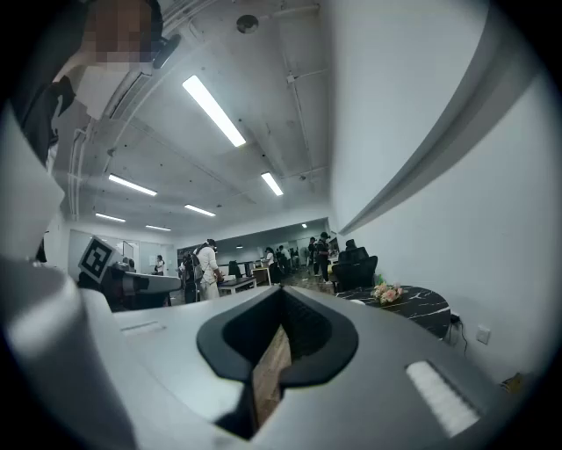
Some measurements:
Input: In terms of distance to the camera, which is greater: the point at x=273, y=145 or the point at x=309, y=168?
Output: the point at x=309, y=168
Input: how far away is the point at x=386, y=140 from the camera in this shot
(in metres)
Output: about 0.76 m
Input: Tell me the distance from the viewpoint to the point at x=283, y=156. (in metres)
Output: about 2.97 m
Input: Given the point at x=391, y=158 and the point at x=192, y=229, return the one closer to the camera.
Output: the point at x=391, y=158
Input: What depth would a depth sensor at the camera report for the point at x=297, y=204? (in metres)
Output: about 4.76 m
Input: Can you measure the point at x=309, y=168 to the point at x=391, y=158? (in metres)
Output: about 2.67 m
